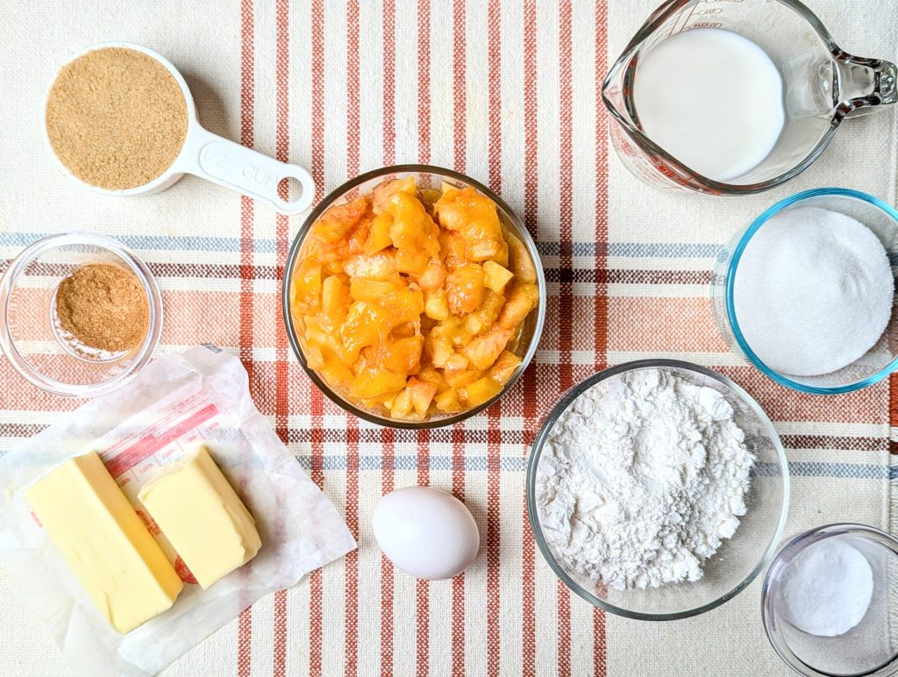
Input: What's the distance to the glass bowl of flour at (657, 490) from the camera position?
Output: The distance from the camera to the glass bowl of flour at (657, 490) is 461 millimetres.
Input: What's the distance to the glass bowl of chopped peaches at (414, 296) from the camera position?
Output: The distance from the camera to the glass bowl of chopped peaches at (414, 296) is 445 millimetres.
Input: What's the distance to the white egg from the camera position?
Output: The distance from the camera to the white egg is 475 millimetres.
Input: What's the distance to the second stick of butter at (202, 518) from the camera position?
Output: The distance from the camera to the second stick of butter at (202, 518) is 482 millimetres.
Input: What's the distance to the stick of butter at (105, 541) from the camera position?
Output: The distance from the camera to the stick of butter at (105, 541) is 485 millimetres.
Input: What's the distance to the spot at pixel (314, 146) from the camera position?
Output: The distance from the camera to the spot at pixel (314, 146) is 507 millimetres.
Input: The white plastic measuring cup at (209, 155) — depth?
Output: The camera depth at the white plastic measuring cup at (209, 155) is 485 millimetres.
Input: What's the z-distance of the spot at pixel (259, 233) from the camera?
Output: Seen from the camera, the spot at pixel (259, 233) lies at a depth of 507 millimetres.
